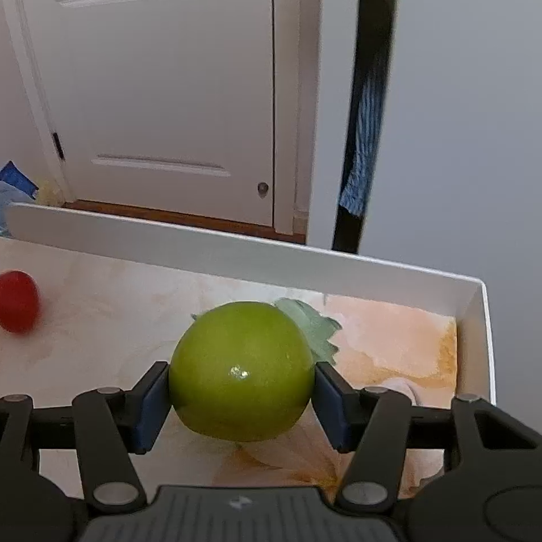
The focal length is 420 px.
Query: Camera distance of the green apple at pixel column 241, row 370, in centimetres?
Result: 11.1 centimetres
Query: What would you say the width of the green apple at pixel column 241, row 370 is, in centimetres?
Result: 4.3 centimetres
